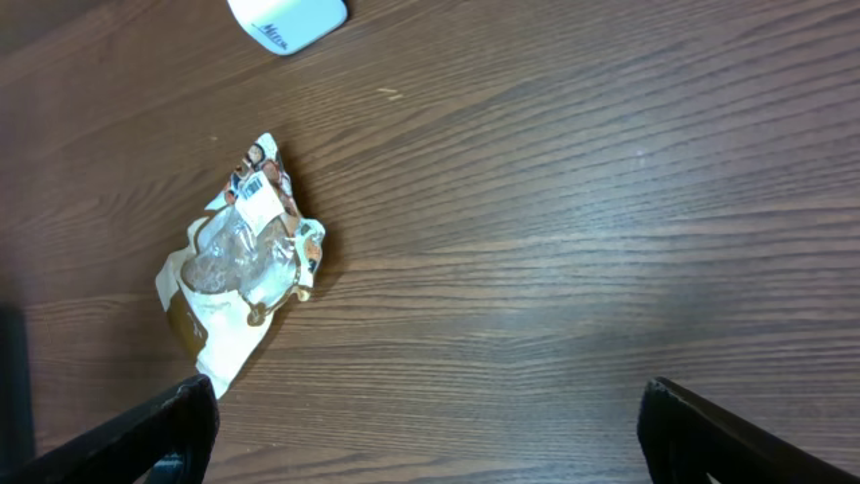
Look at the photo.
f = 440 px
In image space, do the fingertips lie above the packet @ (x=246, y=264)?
no
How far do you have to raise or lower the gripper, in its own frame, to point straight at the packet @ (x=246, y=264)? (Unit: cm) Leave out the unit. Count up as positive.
-11
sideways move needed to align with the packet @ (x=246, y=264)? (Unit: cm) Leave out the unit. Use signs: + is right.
-17
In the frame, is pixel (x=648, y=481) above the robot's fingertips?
no
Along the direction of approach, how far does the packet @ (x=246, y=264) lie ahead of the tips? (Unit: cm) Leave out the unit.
28
